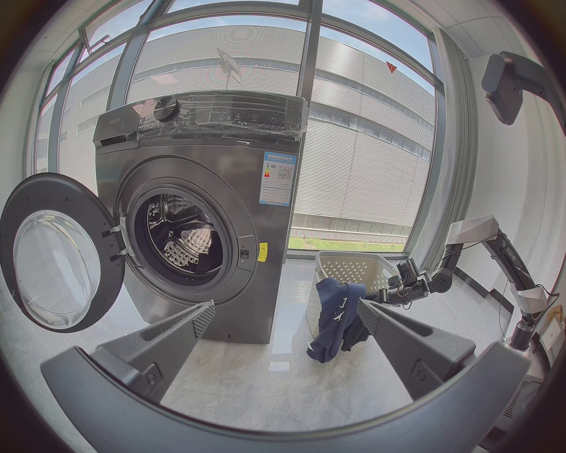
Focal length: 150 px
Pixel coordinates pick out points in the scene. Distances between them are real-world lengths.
> Give an estimate of the distance between the spot at [232, 110] and the spot at [207, 208].
Best guess: 8.5 inches.
> What's nearer the camera in this picture, the spot at [256, 255] or the spot at [232, 110]?
The spot at [232, 110] is closer to the camera.
> How far away does the spot at [326, 96] sit from the point where this was shot?
Around 33.6 inches.
> Could you estimate how far the spot at [236, 249] is from the camera?
Roughly 14.8 inches.
> Depth to the spot at [283, 340], please.
The spot at [283, 340] sits about 23.1 inches away.
